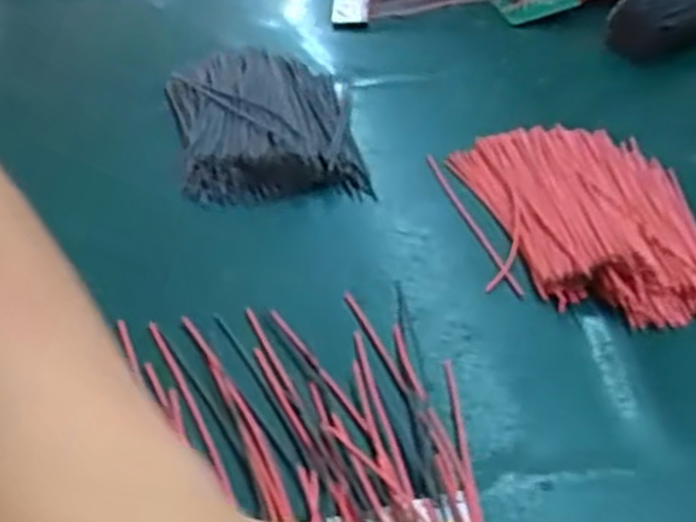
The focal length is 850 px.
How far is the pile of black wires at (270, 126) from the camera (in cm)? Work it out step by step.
Edge pixels: (168, 80), (374, 194)
Physical size ≈ 12.7 cm
Size in the image = sqrt((374 - 168)^2 + (194 - 80)^2) = 235 px
Depth = focal length * physical size / size in the image = 850 * 12.7 / 235 = 45.9 cm
